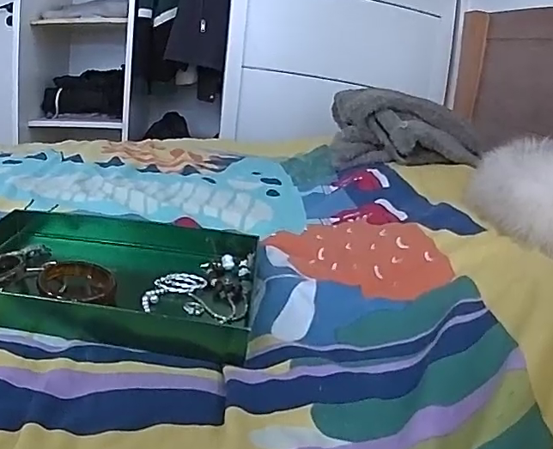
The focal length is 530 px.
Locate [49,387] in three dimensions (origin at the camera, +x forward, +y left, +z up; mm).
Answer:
(328, 157, -111)

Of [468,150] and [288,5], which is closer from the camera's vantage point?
[468,150]

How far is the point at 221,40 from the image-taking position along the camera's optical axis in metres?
1.64

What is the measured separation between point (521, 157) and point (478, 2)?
1.19 meters

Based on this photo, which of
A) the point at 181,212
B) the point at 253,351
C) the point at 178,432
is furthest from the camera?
the point at 181,212

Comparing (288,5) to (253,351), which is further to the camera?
(288,5)

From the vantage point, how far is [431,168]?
0.88 m

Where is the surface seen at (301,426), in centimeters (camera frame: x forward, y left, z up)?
(33.1, -2.0, -13.1)

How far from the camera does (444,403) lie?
1.121ft

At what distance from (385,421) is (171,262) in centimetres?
30.9

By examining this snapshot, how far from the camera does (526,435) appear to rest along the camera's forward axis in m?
0.28

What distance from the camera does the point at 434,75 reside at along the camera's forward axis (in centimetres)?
168.6

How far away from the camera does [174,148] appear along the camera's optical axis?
1.21 metres

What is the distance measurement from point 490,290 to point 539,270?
5.7 cm

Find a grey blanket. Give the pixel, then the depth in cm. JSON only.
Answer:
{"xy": [398, 127], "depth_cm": 91.0}

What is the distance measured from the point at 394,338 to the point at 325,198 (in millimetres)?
439

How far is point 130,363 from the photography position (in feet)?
1.23

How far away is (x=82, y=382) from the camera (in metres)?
0.34
